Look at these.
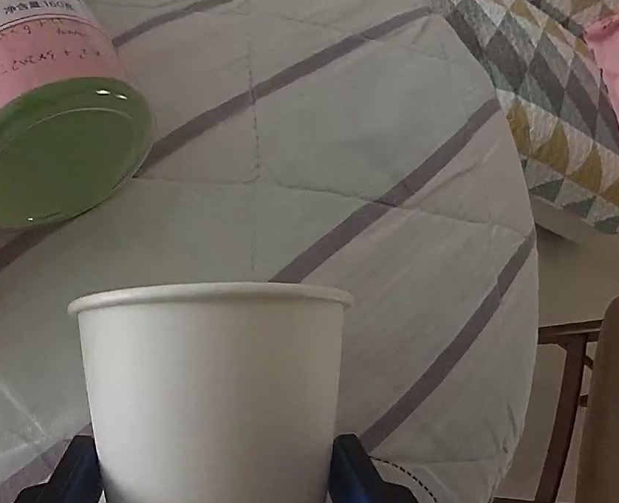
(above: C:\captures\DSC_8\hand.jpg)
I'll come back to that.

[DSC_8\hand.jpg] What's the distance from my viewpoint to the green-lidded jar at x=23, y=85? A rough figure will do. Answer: 94 millimeters
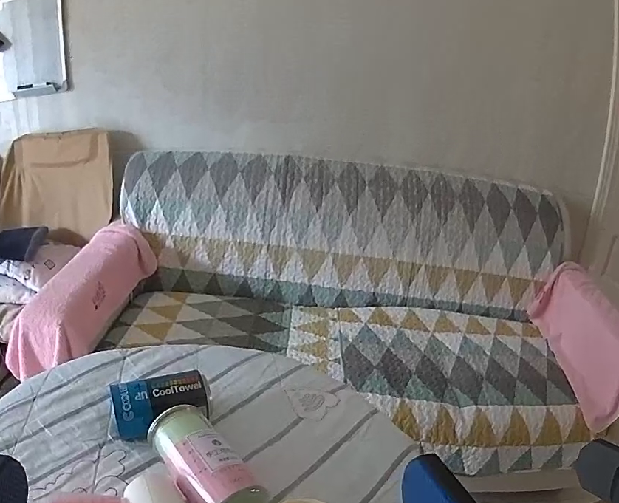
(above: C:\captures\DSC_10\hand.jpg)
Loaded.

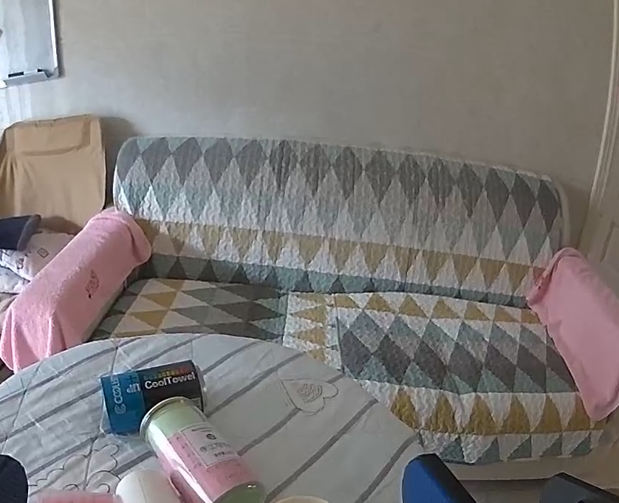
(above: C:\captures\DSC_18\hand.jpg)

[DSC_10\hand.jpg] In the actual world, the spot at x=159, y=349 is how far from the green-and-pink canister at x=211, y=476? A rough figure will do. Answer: 307 millimeters
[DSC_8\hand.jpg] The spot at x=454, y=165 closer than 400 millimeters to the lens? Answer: yep
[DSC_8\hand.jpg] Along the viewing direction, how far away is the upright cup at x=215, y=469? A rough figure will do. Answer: 83 millimeters
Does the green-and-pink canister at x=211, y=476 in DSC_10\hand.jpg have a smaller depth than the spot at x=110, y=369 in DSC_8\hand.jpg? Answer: nope
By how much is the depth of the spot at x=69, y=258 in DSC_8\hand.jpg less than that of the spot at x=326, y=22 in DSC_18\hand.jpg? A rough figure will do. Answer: 1273 millimeters
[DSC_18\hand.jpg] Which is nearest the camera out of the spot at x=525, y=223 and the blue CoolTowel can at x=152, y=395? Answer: the blue CoolTowel can at x=152, y=395
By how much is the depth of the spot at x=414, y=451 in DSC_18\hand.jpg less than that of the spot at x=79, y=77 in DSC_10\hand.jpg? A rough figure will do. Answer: 1006 millimeters
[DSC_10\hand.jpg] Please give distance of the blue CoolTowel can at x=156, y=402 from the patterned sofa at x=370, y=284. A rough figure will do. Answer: 1112 millimeters
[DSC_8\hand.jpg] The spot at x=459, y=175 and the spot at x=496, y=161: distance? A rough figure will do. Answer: 32 millimeters
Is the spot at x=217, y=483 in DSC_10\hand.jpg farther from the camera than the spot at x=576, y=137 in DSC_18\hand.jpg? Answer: nope
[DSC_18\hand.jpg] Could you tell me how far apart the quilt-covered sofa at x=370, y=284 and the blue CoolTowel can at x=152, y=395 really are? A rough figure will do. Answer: 1117 millimeters
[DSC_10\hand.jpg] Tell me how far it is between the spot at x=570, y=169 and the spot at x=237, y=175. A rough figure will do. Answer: 1312 millimeters
